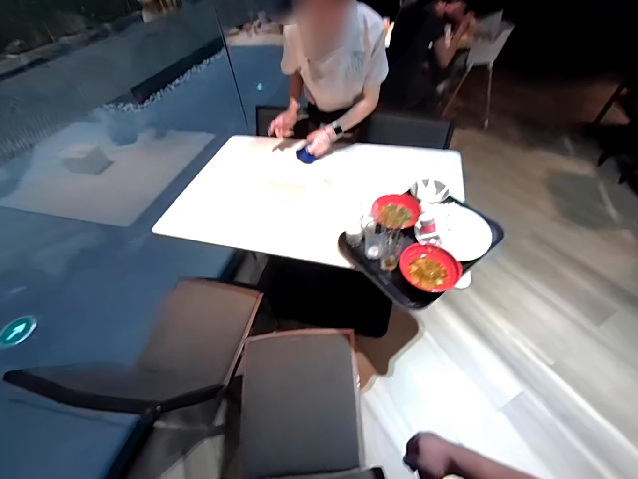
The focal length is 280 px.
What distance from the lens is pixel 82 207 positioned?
4.881 feet

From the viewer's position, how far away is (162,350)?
45.84 inches

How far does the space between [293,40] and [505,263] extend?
1.676m

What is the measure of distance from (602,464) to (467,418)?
0.510 m

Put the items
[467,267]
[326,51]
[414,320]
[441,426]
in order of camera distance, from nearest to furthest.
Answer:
1. [467,267]
2. [326,51]
3. [441,426]
4. [414,320]

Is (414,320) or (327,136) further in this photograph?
(414,320)

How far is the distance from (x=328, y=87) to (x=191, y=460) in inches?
70.70

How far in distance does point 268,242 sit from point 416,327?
0.975 m

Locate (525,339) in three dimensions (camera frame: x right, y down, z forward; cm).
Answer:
(108.5, 52.5, 146.2)

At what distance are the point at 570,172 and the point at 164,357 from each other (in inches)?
117.33

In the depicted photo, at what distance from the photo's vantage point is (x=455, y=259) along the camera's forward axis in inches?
33.26

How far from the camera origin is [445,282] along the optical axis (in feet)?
2.695

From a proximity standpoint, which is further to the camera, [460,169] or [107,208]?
[107,208]

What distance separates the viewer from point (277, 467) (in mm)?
805

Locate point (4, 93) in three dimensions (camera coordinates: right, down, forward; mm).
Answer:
(-1453, -675, 1285)

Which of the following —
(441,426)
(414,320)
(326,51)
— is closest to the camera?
(326,51)

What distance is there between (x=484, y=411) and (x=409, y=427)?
37.2 cm

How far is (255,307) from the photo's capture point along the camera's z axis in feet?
4.065

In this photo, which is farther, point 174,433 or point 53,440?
point 174,433

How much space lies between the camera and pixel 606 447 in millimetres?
1156

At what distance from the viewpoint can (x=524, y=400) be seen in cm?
129.4

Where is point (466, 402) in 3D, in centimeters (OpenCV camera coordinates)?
(69.8, 76.9, 131.7)

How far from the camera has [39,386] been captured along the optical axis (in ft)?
2.622
